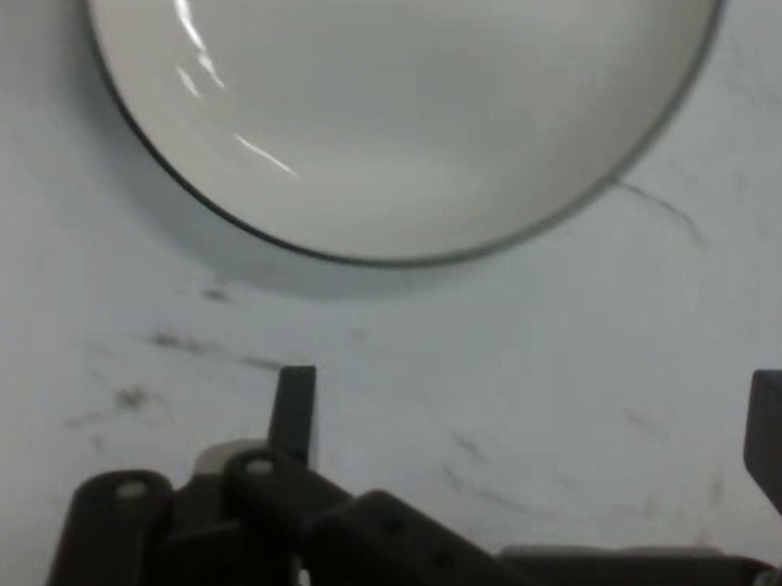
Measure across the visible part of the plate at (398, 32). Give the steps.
Real span ≈ 16.9 cm
Opposite edges: (100, 52), (704, 52)
Apparent span = 704 − 100 = 604 px
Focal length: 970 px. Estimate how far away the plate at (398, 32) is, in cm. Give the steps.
Depth = focal length × real span ÷ apparent span = 970 × 16.9 ÷ 604 = 27.1 cm
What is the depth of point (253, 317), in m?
0.30
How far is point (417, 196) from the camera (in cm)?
29.3
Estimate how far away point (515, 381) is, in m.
0.30
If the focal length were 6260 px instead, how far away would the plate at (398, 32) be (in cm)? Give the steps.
Depth = focal length × real span ÷ apparent span = 6260 × 16.9 ÷ 604 = 175.2 cm
